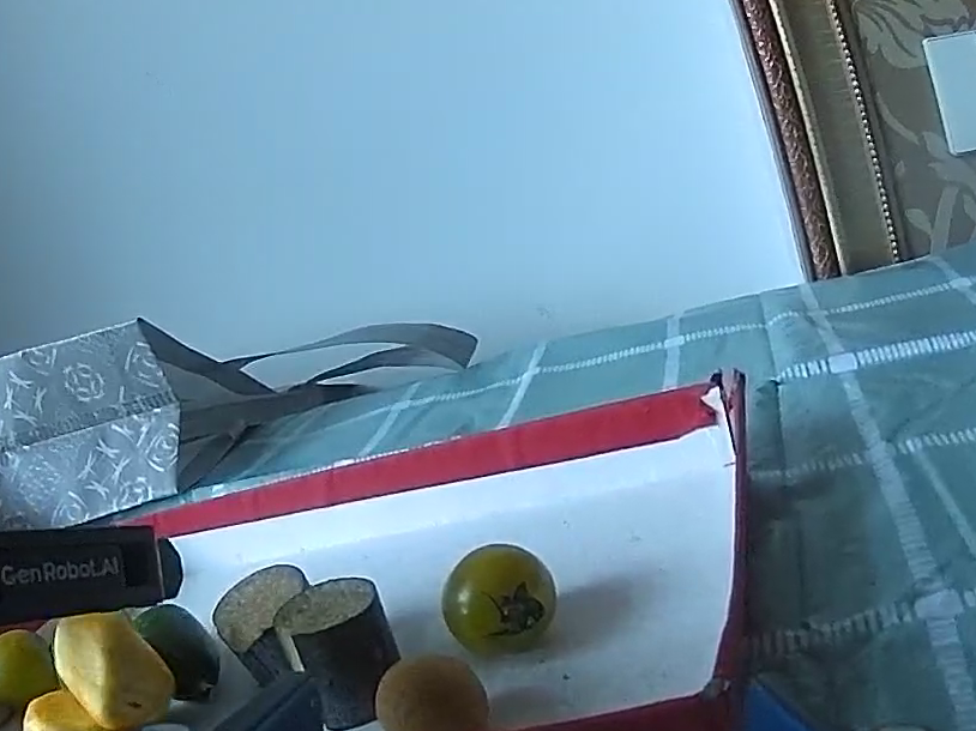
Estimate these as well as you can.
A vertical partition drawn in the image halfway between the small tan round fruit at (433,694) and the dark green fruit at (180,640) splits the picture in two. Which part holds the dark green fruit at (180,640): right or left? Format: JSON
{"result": "left"}
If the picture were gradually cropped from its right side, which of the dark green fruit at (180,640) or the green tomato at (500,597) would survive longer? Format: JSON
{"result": "the dark green fruit"}
